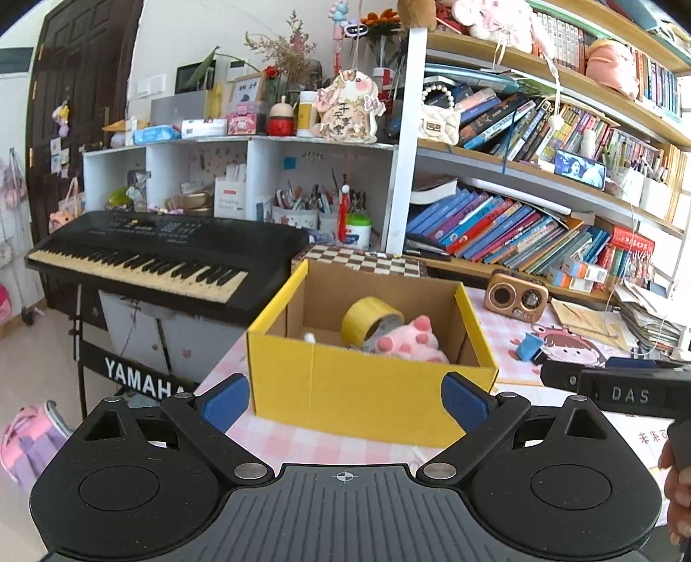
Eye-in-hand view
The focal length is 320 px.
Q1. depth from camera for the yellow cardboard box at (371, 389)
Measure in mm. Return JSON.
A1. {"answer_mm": 285}

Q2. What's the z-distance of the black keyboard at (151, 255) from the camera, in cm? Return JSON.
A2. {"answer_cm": 66.4}

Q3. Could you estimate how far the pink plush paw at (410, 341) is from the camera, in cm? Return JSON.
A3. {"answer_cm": 38.5}

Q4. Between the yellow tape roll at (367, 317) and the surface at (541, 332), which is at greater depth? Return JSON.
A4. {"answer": "surface at (541, 332)"}

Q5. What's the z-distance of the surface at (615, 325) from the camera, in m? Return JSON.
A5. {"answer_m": 0.613}

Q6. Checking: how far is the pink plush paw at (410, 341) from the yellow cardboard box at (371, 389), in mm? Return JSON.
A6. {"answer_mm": 118}

